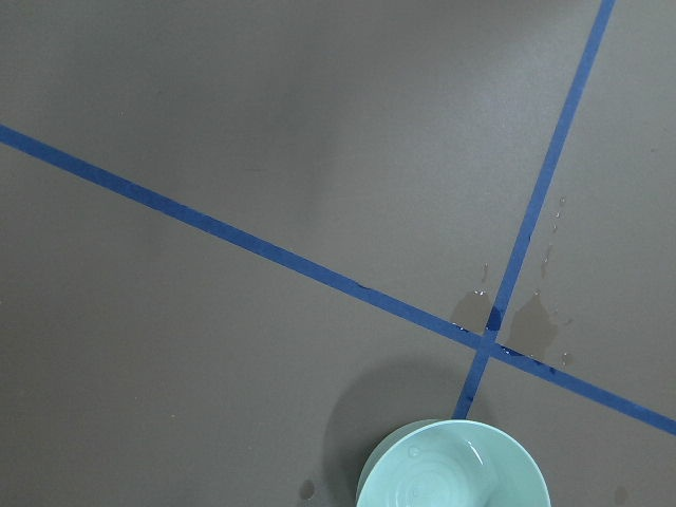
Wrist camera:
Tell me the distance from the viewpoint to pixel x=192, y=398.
30.5 centimetres.

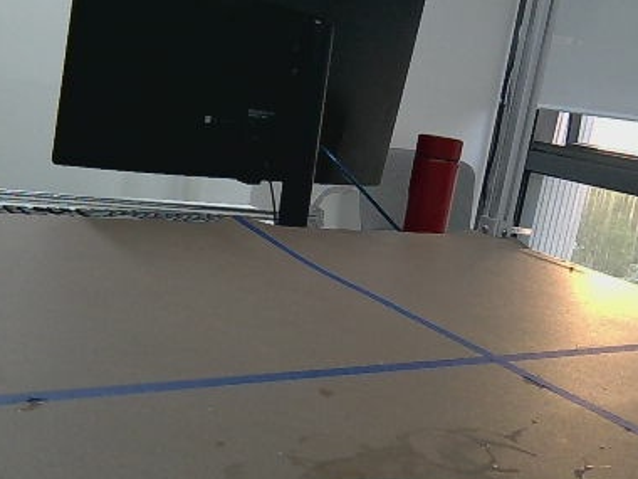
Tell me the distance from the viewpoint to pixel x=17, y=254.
59.0 centimetres.

